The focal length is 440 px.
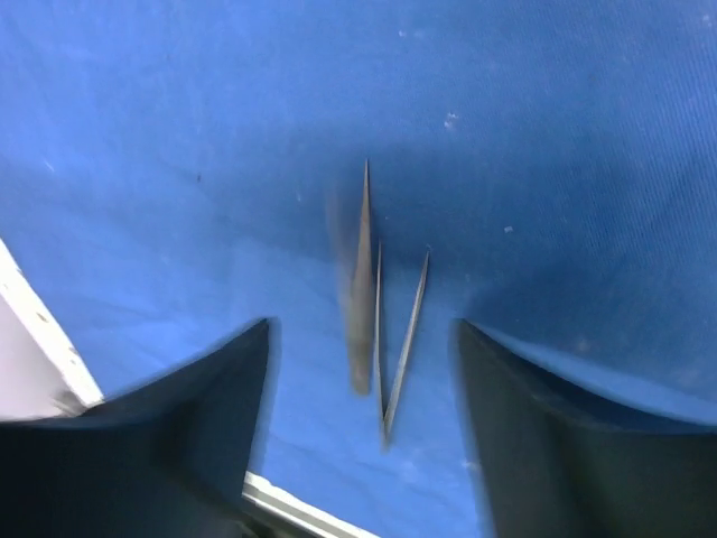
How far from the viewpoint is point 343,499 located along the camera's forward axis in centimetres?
29.7

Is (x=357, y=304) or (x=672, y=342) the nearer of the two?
(x=672, y=342)

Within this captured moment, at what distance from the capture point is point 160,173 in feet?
0.601

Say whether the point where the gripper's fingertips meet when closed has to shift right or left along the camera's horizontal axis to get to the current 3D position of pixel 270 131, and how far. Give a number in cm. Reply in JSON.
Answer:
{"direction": "left", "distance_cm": 3.1}

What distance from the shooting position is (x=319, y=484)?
0.985 ft

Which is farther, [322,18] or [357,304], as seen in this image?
[357,304]

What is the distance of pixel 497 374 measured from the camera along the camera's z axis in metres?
0.099

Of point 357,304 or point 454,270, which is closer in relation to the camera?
point 454,270

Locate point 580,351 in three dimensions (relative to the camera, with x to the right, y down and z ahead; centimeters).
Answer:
(6.7, 2.4, 13.8)

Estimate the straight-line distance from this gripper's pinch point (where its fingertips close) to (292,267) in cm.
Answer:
4.7

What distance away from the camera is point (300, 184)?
151mm

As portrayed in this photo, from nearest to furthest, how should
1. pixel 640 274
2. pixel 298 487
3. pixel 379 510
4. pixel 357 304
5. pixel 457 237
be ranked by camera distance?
pixel 640 274
pixel 457 237
pixel 357 304
pixel 379 510
pixel 298 487

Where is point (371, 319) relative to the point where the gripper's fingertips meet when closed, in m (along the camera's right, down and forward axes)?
(0.003, 0.000, 0.028)

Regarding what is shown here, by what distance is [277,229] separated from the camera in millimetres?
170

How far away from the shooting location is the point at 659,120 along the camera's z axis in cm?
9.5

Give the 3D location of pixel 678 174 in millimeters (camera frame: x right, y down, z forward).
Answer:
(70, -23, 98)

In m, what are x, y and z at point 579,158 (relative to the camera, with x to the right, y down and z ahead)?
(0.051, -0.028, 0.106)

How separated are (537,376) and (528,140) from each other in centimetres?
5.7

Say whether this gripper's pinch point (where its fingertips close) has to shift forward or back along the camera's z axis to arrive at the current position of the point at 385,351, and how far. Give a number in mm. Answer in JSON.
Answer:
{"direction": "forward", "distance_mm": 36}

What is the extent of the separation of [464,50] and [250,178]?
8.8 centimetres

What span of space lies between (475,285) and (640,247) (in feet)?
0.157

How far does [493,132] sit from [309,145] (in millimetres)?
58

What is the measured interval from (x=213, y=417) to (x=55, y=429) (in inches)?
1.85

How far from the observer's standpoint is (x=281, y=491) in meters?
0.344

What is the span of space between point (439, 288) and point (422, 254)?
0.014 meters

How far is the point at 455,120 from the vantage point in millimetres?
115

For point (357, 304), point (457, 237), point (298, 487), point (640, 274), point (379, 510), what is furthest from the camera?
point (298, 487)
